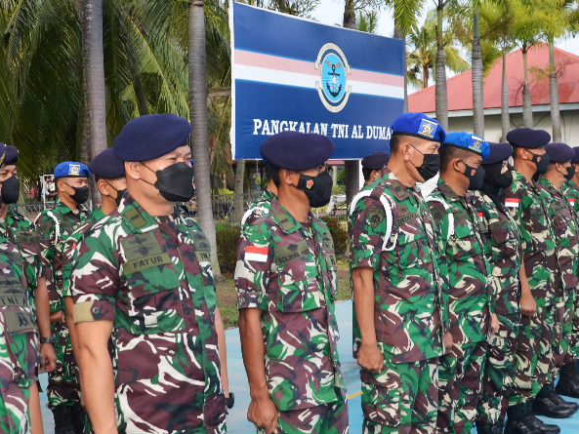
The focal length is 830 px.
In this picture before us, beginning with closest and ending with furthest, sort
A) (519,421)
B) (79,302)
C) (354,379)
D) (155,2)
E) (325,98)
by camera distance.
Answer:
(79,302) < (519,421) < (354,379) < (325,98) < (155,2)

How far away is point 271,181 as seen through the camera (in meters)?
3.58

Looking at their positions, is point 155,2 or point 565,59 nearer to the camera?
point 155,2

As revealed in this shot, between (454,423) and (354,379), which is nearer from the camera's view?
(454,423)

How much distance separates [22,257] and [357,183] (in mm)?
8053

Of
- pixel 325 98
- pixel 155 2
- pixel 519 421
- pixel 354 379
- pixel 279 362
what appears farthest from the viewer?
pixel 155 2

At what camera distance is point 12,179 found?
5239mm

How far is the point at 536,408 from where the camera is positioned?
602 centimetres

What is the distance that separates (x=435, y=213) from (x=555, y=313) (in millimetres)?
1885

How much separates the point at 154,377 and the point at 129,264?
373 mm

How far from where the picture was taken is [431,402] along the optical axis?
3992 millimetres

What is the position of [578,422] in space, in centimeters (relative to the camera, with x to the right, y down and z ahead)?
(192, 137, 584)

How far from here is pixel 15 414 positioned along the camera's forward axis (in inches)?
85.2

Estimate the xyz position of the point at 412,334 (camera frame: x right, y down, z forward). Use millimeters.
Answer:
(552, 530, 3867)

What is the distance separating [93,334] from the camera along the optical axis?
256 cm

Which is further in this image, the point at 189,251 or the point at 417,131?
the point at 417,131

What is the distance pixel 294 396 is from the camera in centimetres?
323

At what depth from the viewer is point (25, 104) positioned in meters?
14.2

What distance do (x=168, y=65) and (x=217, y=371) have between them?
46.0 ft

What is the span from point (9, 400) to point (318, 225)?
190cm

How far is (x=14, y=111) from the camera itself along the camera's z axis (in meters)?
13.3

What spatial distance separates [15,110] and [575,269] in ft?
32.9

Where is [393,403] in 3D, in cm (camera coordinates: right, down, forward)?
(46, 83, 381)
